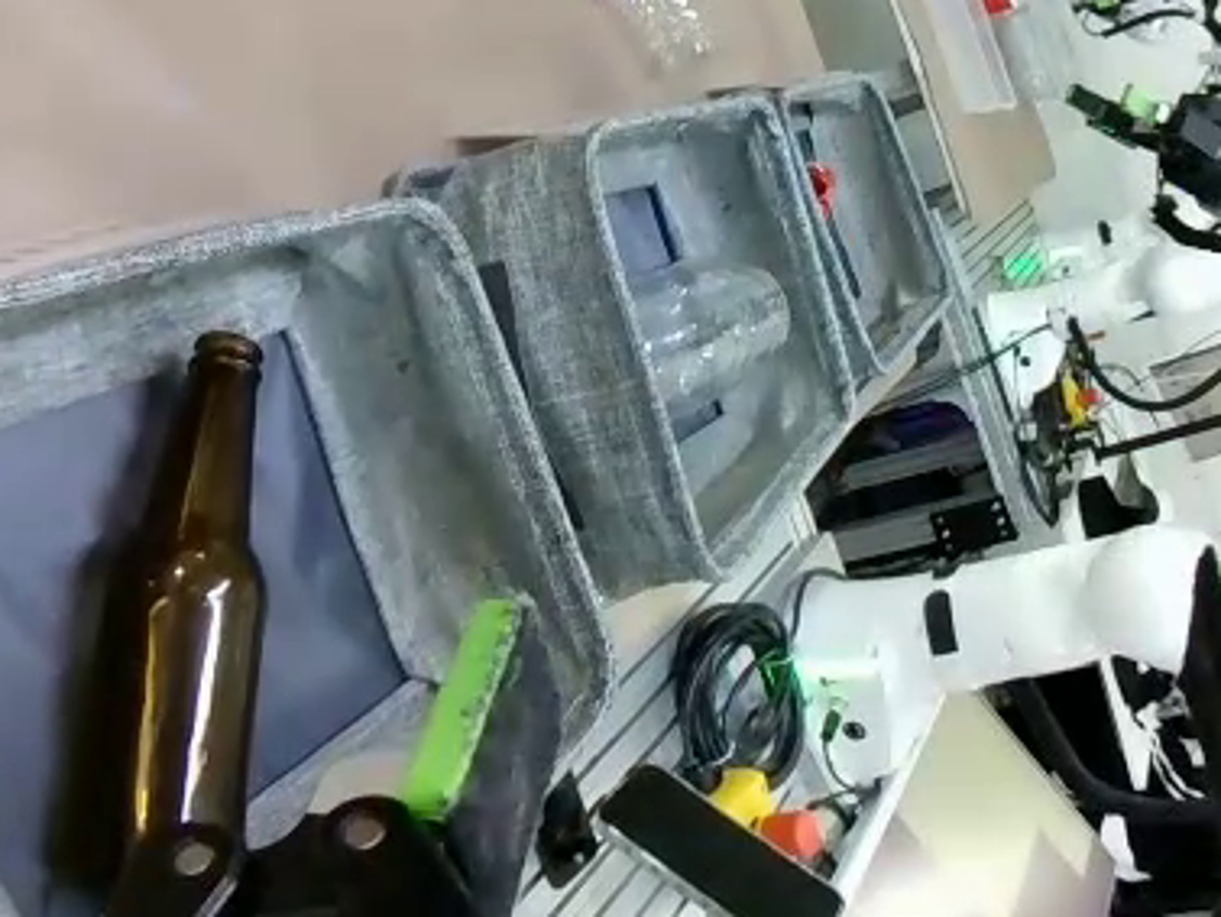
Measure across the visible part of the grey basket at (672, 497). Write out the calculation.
Physical size ≈ 20.6 cm
Opposite edges: (585, 131), (703, 579)
Size in the image = √((703 - 585)² + (579 - 131)²) = 463 px
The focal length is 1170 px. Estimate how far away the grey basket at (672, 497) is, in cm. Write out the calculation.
Depth = focal length · physical size / size in the image = 1170 · 20.6 / 463 = 52.1 cm
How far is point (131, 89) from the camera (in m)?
0.427
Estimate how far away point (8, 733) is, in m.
0.307
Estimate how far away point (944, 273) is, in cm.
105.6
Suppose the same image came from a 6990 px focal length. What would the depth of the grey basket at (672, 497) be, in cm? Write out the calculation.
Depth = focal length · physical size / size in the image = 6990 · 20.6 / 463 = 311.0 cm
